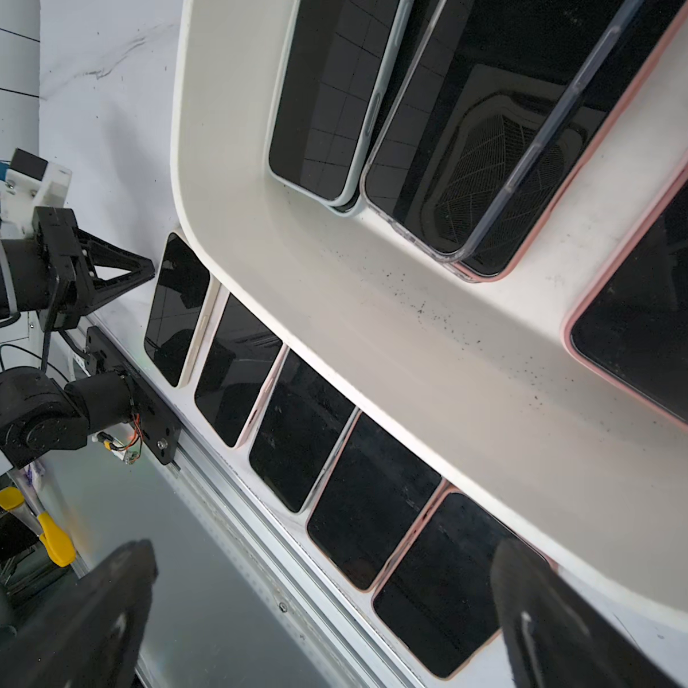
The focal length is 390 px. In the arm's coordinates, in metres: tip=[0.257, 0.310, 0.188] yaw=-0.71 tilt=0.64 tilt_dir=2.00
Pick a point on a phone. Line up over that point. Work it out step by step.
Phone: pixel (347, 34)
Spot straight below the gripper: (478, 390)
Offset right in the picture ≈ -0.086 m
Offset up in the picture ≈ 0.186 m
Picture right, in the arm's axes = (cos(yaw), sin(yaw)) = (cos(-0.71), sin(-0.71)) = (0.758, -0.652)
Picture up, in the arm's axes = (-sin(yaw), cos(yaw)) = (0.652, 0.758)
Move = offset right · picture right + offset up · picture up = -0.086 · (0.758, -0.652) + 0.186 · (0.652, 0.758) = (0.056, 0.197) m
Goal = tip + move = (0.257, 0.310) + (0.056, 0.197) = (0.313, 0.507) m
Length of the move = √(0.056² + 0.197²) = 0.205 m
Lined up to begin with (within 0.02 m)? 0.205 ≥ 0.02, so no
